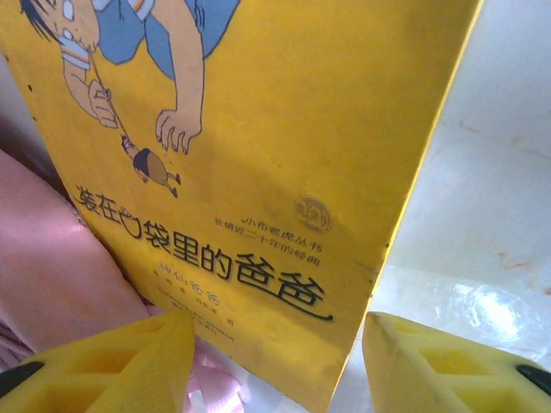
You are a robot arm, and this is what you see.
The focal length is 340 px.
What is the distance between the camera and the pink strap at (52, 285)? -> 159 millimetres.
Tell me: the spot at (176, 231) or the book at (259, 155), which is nearer the camera? -> The book at (259, 155).
From where this photo was taken, how far away is the spot at (170, 268)? -> 143 millimetres.
